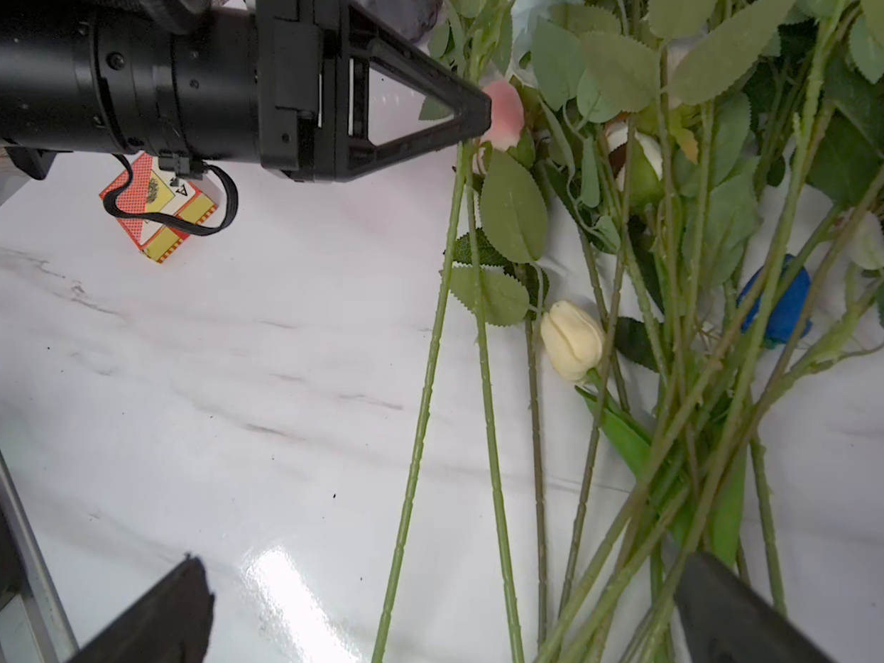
[request] Current distance from fingertips to the blue bloom?
[reply] About 23.7 cm straight-line.
[request] How far away from the fingertips is the white bud at (572, 333)?
[reply] My estimate: 18.7 cm.
